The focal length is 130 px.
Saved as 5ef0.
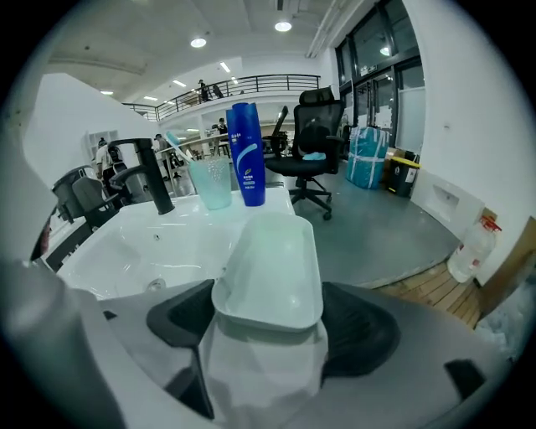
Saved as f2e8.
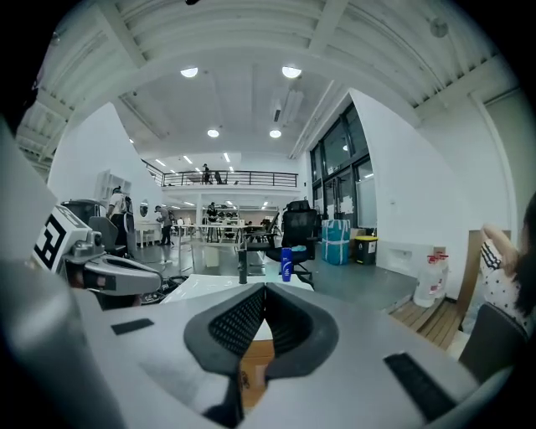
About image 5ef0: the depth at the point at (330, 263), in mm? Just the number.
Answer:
687
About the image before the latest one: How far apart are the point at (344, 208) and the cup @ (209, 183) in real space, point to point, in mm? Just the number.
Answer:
1314
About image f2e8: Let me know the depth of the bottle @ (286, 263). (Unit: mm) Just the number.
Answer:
613
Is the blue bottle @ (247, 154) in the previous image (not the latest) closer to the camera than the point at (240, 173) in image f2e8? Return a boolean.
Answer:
true
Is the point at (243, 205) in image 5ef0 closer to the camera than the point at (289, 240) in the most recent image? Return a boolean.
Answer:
true
